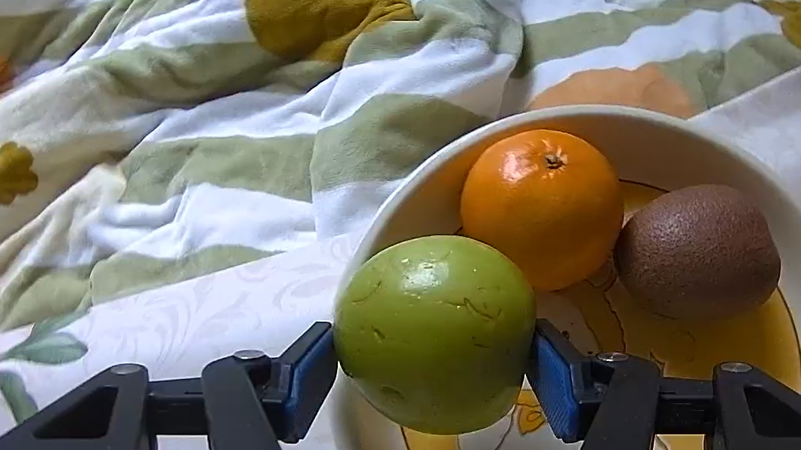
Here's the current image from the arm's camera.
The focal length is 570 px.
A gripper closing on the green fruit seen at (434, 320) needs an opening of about 47 millimeters.
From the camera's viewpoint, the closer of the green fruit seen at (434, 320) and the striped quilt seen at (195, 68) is the green fruit.
